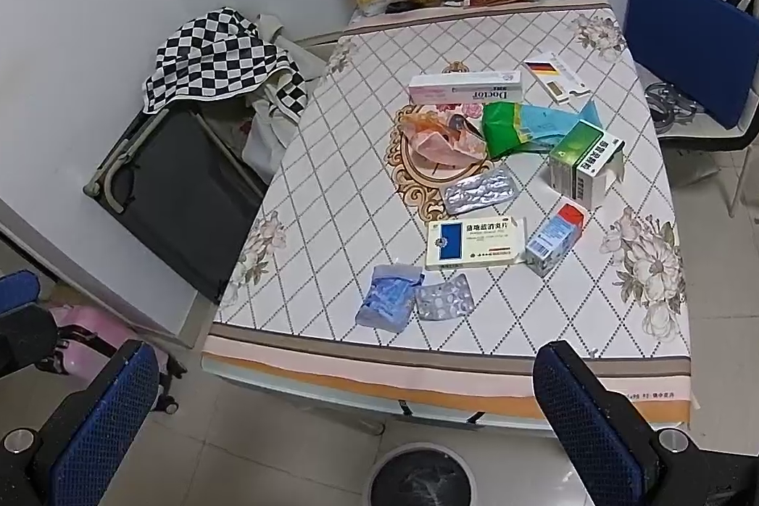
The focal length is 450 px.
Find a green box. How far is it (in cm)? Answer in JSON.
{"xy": [584, 156], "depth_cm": 51.8}
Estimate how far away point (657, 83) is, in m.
0.971
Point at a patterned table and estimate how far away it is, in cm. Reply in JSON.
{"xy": [320, 187], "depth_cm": 76.7}
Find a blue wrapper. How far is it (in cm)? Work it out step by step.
Position in the image: (388, 295)
Edge pixels: (378, 329), (401, 264)
Apparent size = √((401 − 378)² + (329 − 264)²) = 69 px
Physical size ≈ 9.1 cm
Depth = focal length × physical size ÷ apparent size = 450 × 9.1 ÷ 69 = 59.3 cm
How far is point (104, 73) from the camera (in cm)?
117.4
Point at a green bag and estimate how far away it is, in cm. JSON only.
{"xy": [523, 126], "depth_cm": 64.0}
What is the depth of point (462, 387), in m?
0.482
